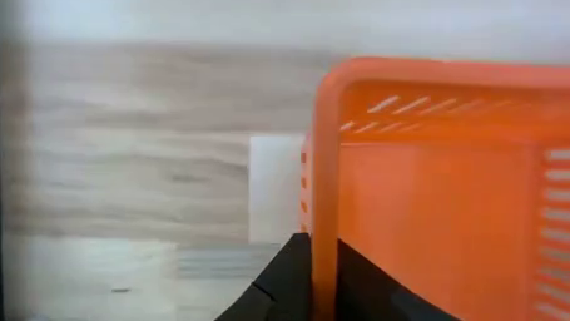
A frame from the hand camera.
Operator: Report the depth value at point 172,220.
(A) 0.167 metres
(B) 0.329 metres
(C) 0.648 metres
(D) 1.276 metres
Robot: (A) 0.167 metres
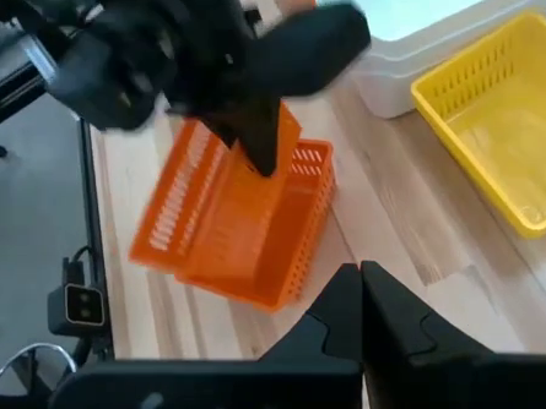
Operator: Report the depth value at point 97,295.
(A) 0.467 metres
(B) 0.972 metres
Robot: (A) 0.467 metres
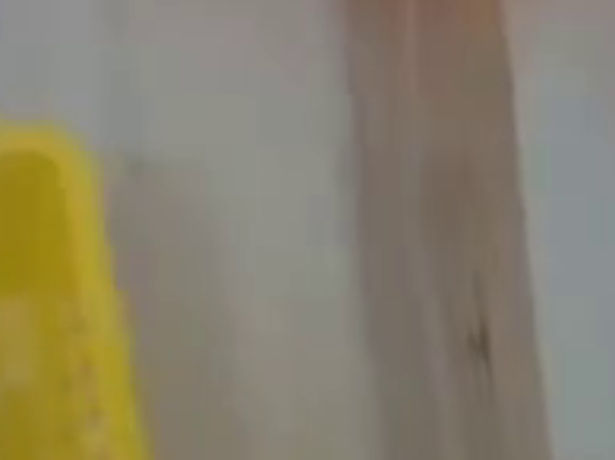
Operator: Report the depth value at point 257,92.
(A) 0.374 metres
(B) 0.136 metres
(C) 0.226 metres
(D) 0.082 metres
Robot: (C) 0.226 metres
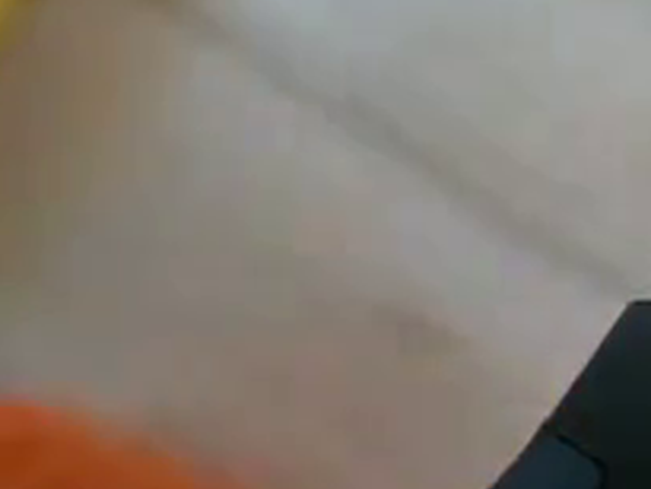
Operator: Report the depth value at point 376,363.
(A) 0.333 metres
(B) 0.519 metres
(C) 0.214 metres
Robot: (C) 0.214 metres
